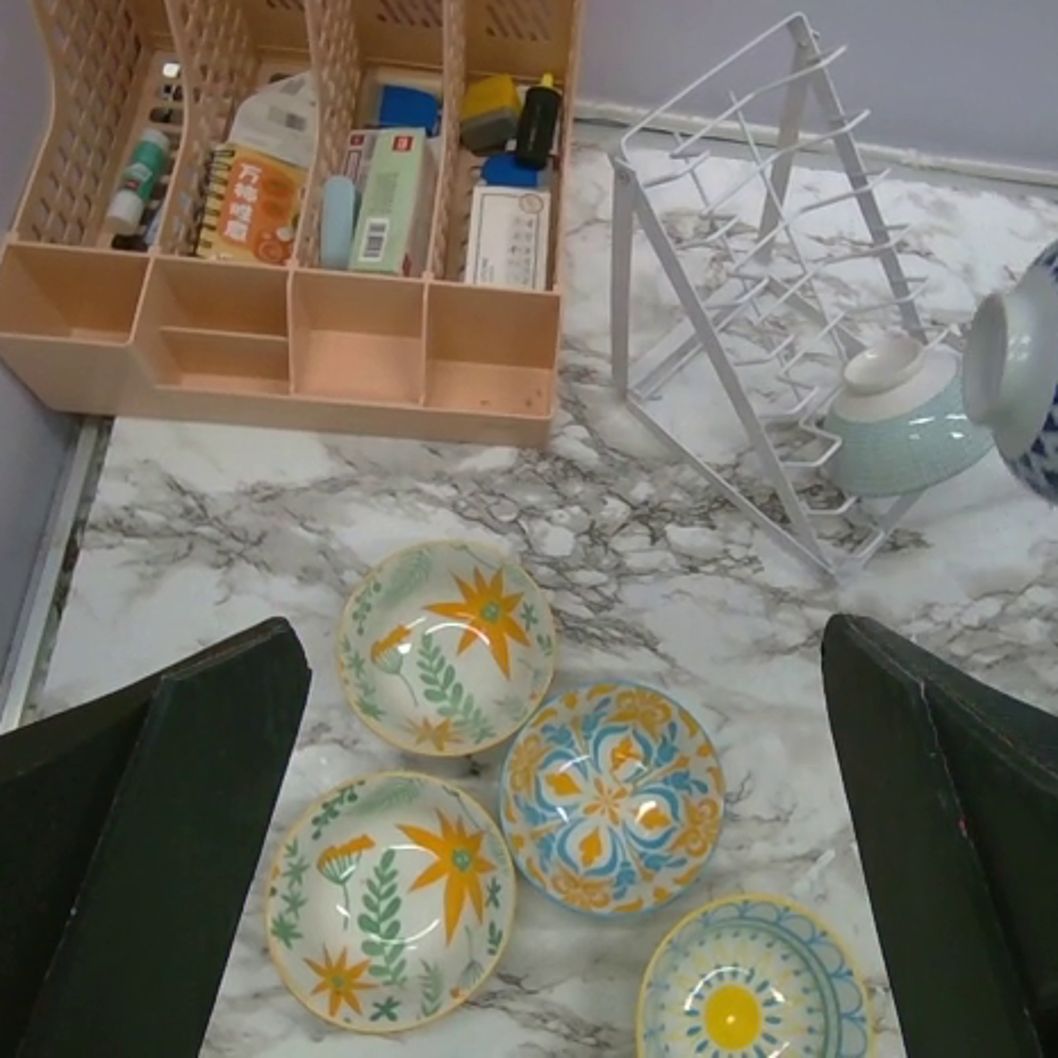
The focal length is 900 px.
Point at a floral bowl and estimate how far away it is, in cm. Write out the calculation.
Pixel: (387, 908)
Edge pixels: (267, 903), (513, 903)
Size in pixels = 513 - 267 = 246 px
Actual size ~ 12.0 cm
Distance = focal length * actual size / size in pixels = 900 * 12.0 / 246 = 43.9 cm
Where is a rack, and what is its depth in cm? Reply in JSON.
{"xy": [160, 331], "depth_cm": 53.3}
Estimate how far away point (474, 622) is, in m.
0.540
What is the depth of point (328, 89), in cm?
58.5
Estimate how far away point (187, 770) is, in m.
0.109
